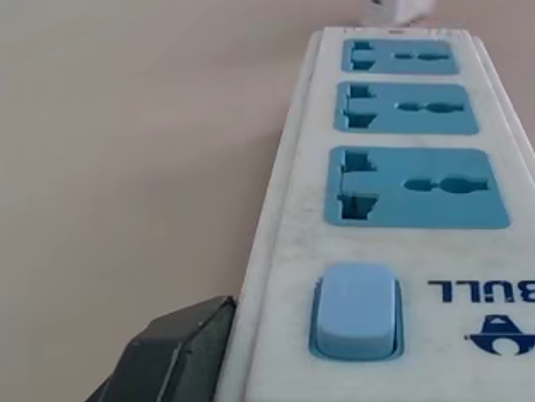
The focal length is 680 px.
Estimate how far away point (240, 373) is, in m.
0.089
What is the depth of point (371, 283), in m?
0.099
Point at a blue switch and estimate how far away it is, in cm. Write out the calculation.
Pixel: (358, 310)
Edges: (313, 311), (399, 311)
Size in the image = 399 - 313 = 86 px
Physical size: about 1.2 cm
Depth = focal length * physical size / size in the image = 680 * 1.2 / 86 = 9.5 cm
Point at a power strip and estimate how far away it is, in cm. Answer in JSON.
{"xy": [429, 373], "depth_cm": 8.8}
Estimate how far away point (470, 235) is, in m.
0.116
